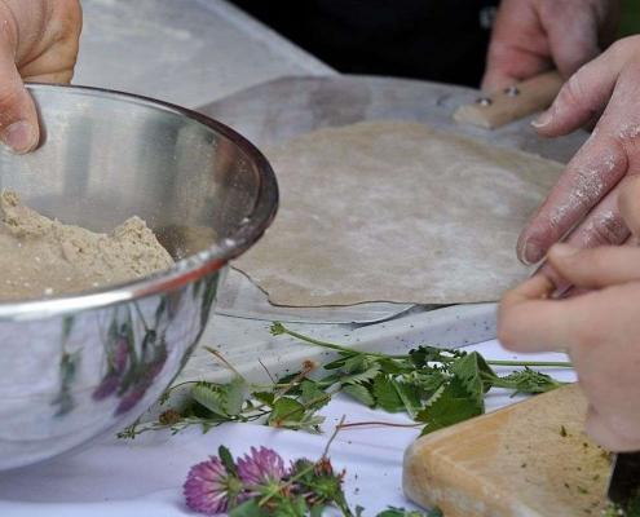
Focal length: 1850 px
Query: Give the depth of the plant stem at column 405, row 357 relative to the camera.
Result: 102.6cm.
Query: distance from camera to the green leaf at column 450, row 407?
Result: 97.5cm.
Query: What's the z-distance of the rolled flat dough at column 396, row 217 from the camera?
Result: 124.8cm.
